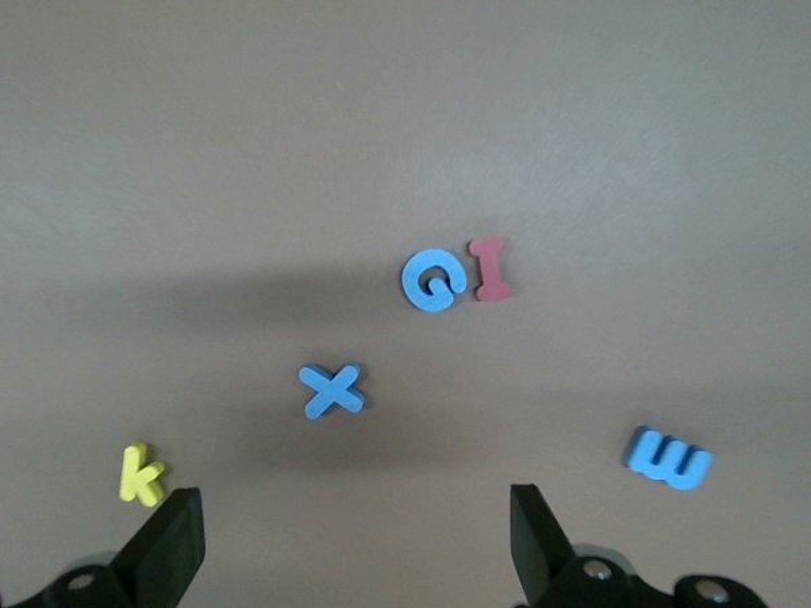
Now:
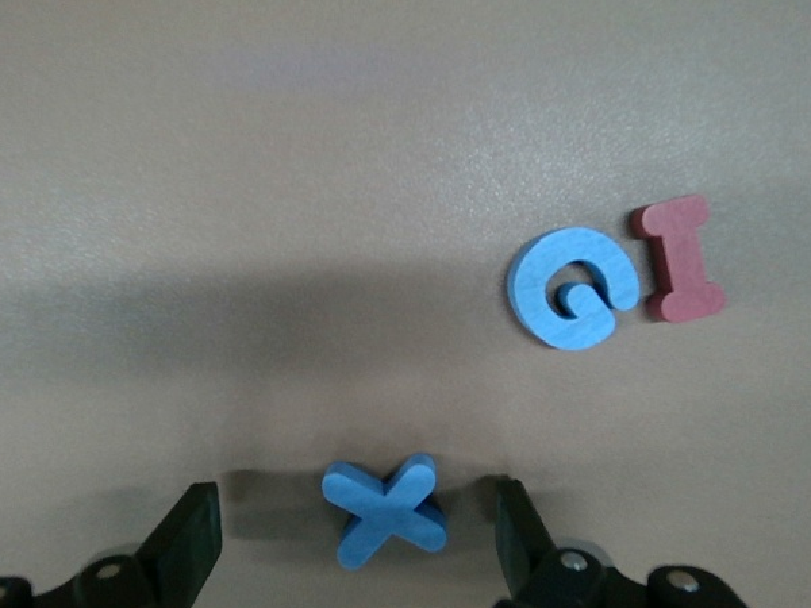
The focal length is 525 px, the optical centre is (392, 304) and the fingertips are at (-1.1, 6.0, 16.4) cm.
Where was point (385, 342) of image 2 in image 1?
[337, 303]
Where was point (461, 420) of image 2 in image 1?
[374, 345]
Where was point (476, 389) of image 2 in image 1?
[382, 330]
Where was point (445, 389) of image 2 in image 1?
[366, 329]
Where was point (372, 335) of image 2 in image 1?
[330, 299]
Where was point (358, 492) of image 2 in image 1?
[317, 378]
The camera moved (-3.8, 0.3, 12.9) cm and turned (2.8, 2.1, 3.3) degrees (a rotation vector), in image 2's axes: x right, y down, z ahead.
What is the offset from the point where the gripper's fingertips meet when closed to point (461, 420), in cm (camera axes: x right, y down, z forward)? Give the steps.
Match in image 1: (374, 345)
Lens distortion: small
Corrected for the turn = (374, 345) rotated by (-2.8, -2.1, -3.3) degrees = (358, 373)
Shift in x = 358 - 461 = -103 px
Pixels from centre = 358 - 392 = -34 px
Depth = (focal length · move right - pixels from centre · move ahead) / shift = (525 · (-3.8) - (-34) · 12.9) / (-103) = (-1995 - (-438.6)) / (-103) = -1556.4 / (-103) = 15.1 cm
Right of the camera = (x - centre x) · depth / focal length = (461 - 392) · 15.1 / 525 = 2.0 cm
Down from the camera = (y - centre y) · depth / focal length = (420 - 304) · 15.1 / 525 = 3.3 cm
Offset = (right, down, depth) - fingertips = (2.0, 3.3, 15.1) - (-1.1, 6.0, 16.4) = (3.1, -2.7, -1.3) cm
If I closed now, would that point be between the fingertips? no
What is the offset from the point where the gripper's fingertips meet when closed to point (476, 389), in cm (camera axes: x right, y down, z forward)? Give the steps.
Match in image 1: (382, 330)
Lens distortion: small
Corrected for the turn = (382, 330) rotated by (-2.8, -2.1, -3.3) degrees = (365, 357)
Shift in x = 365 - 476 = -111 px
Pixels from centre = 365 - 392 = -27 px
Depth = (focal length · move right - pixels from centre · move ahead) / shift = (525 · (-3.8) - (-27) · 12.9) / (-111) = (-1995 - (-348.3)) / (-111) = -1646.7 / (-111) = 14.8 cm
Right of the camera = (x - centre x) · depth / focal length = (476 - 392) · 14.8 / 525 = 2.4 cm
Down from the camera = (y - centre y) · depth / focal length = (389 - 304) · 14.8 / 525 = 2.4 cm
Offset = (right, down, depth) - fingertips = (2.4, 2.4, 14.8) - (-1.1, 6.0, 16.4) = (3.5, -3.6, -1.6) cm
If I closed now, would that point be between the fingertips? no
